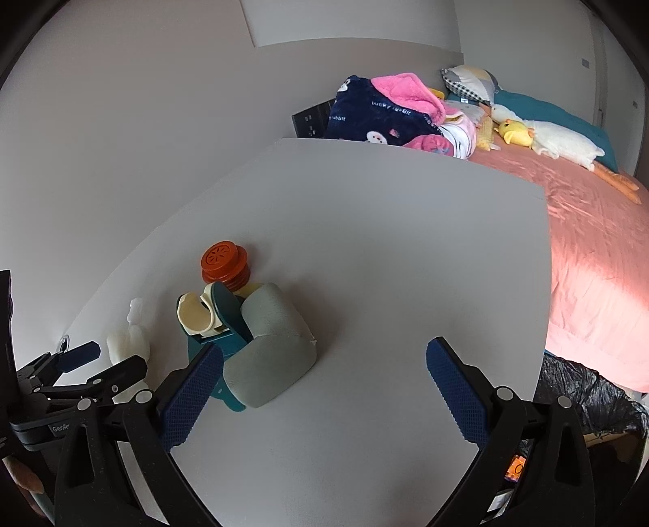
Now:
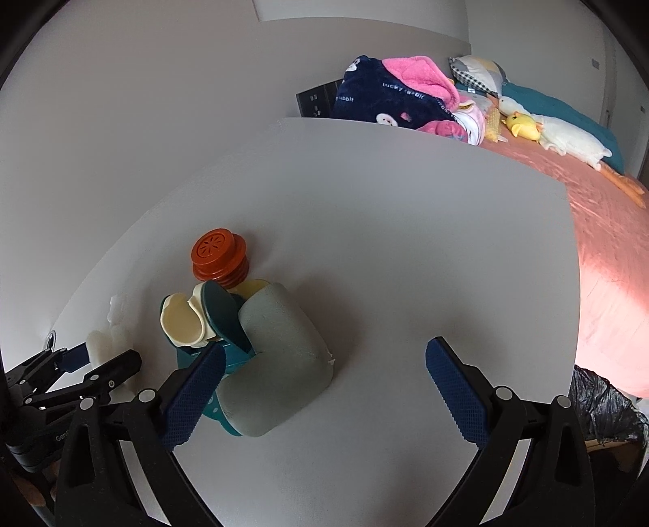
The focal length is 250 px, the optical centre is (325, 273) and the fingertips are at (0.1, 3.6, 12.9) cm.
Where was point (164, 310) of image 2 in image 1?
[180, 305]
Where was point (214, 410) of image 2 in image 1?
[219, 391]
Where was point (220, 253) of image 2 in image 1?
[226, 261]
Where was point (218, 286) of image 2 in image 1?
[224, 287]
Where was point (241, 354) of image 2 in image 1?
[241, 341]
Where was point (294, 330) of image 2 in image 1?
[283, 318]
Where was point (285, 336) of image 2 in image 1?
[276, 322]
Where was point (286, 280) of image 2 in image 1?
[280, 281]
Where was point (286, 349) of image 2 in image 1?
[277, 332]
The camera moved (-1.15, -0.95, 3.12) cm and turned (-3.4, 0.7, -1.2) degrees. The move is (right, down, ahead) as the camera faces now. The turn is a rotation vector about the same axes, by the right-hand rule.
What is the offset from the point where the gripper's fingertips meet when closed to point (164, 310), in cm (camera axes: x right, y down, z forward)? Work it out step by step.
Match in image 1: (180, 305)
Lens distortion: too large to triangulate
Estimated depth: about 11.2 cm
Right of the camera: about -8.6 cm
Down from the camera: about 2.0 cm
Offset = (right, down, depth) - fingertips = (-8.6, 2.0, 11.2) - (0.1, 3.6, 12.9) = (-8.7, -1.6, -1.7) cm
Is that point where the fingertips would close? no
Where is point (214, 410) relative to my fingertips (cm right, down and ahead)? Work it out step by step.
Match in image 1: (219, 391)
Lens distortion: too large to triangulate
Estimated depth: about 11.4 cm
Right of the camera: about -6.2 cm
Down from the camera: about 7.7 cm
Offset = (right, down, depth) - fingertips = (-6.2, 7.7, 11.4) - (0.1, 3.6, 12.9) = (-6.3, 4.1, -1.5) cm
Is that point where the fingertips would close? no
